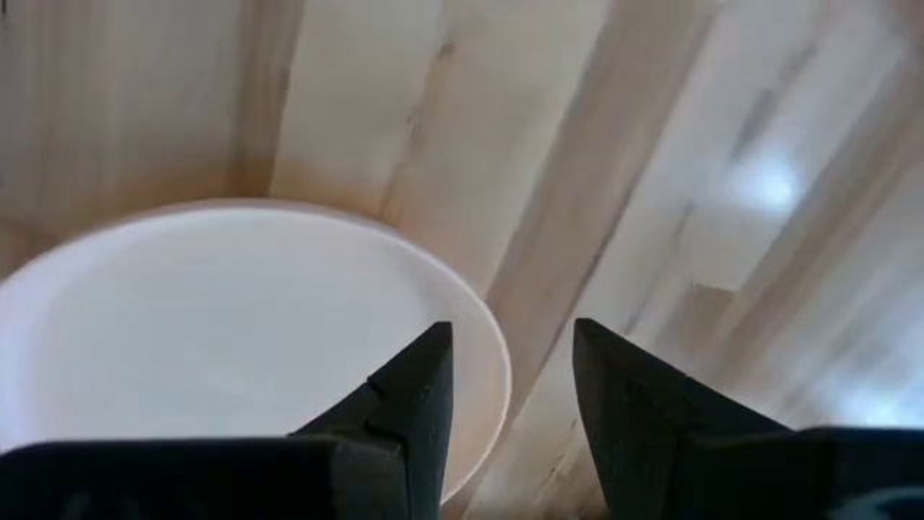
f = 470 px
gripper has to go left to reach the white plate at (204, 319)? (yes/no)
yes
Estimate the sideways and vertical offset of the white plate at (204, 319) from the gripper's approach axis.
10.6 cm left, 2.3 cm down
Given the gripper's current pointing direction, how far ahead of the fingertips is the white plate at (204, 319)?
5.3 cm
